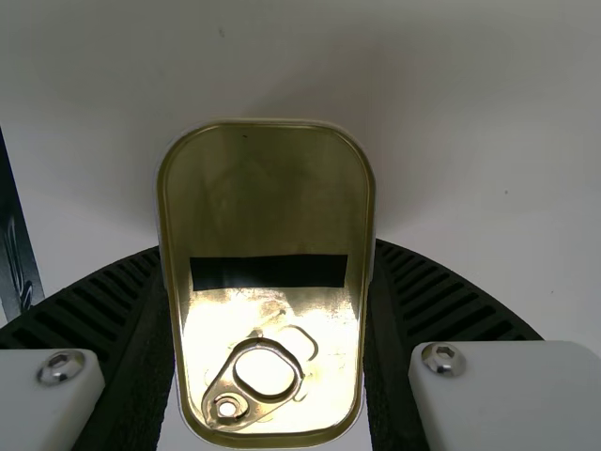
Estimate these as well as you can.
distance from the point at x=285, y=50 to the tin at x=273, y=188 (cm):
6
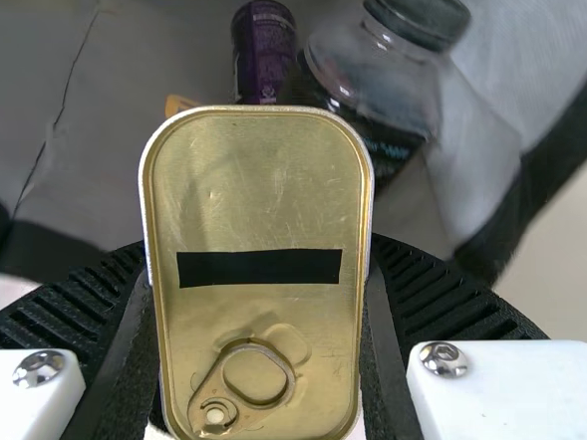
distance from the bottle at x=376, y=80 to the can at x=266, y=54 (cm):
14
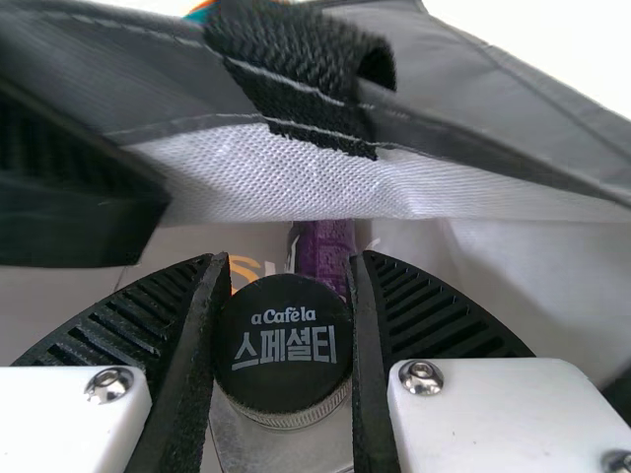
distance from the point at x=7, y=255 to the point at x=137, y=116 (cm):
4
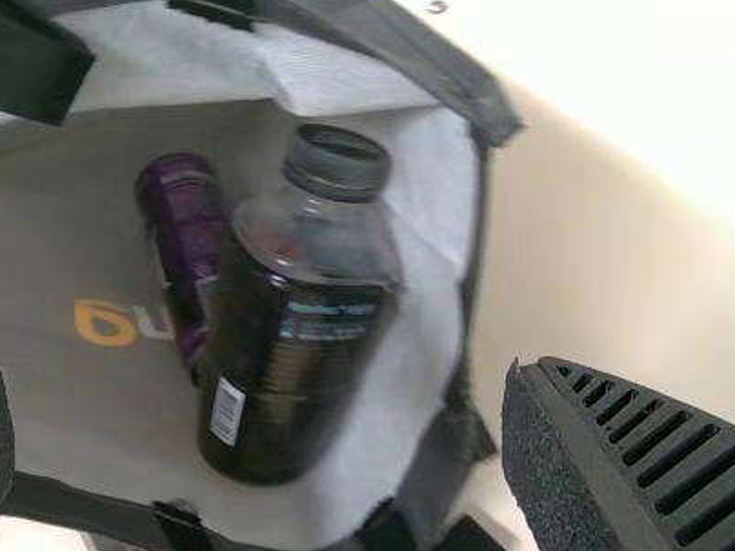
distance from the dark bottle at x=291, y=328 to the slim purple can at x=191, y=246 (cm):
14
